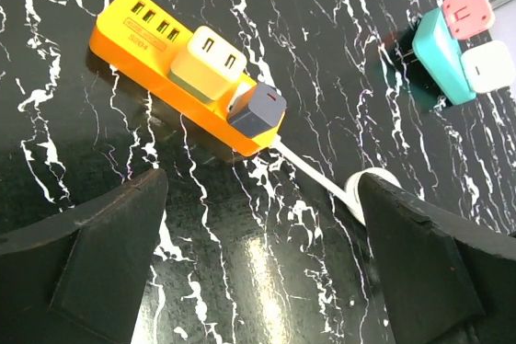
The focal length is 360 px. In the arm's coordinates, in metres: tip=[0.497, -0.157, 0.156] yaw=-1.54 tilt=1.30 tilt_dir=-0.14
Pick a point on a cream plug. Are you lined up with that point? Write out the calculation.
Cream plug: pixel (209, 61)
Spot straight below the gripper: (159, 225)
Offset right in the image ≈ -0.003 m
Offset up in the image ≈ 0.096 m
Image right, in the arm's axes = (cos(yaw), sin(yaw)) = (cos(-1.54), sin(-1.54)) = (0.031, -1.000)
Image up, in the arm's axes = (-sin(yaw), cos(yaw)) = (1.000, 0.031)
Move = offset right × image right + offset up × image up = -0.003 × (0.031, -1.000) + 0.096 × (1.000, 0.031) = (0.096, 0.006) m
New position = tip + move = (0.497, -0.157) + (0.096, 0.006) = (0.593, -0.151) m
Length of the move = √(0.096² + 0.006²) = 0.096 m
Lined up (within 0.02 m)? 0.096 ≥ 0.02, so no
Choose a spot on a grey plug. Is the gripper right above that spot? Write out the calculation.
Grey plug: pixel (256, 108)
Spot straight below the gripper: (159, 225)
Offset right in the image ≈ 0.040 m
Offset up in the image ≈ 0.078 m
Image right, in the arm's axes = (cos(yaw), sin(yaw)) = (cos(-1.54), sin(-1.54)) = (0.031, -1.000)
Image up, in the arm's axes = (-sin(yaw), cos(yaw)) = (1.000, 0.031)
Move = offset right × image right + offset up × image up = 0.040 × (0.031, -1.000) + 0.078 × (1.000, 0.031) = (0.079, -0.038) m
New position = tip + move = (0.497, -0.157) + (0.079, -0.038) = (0.576, -0.195) m
Length of the move = √(0.079² + (-0.038)²) = 0.088 m
Lined up (within 0.02 m)? 0.088 ≥ 0.02, so no
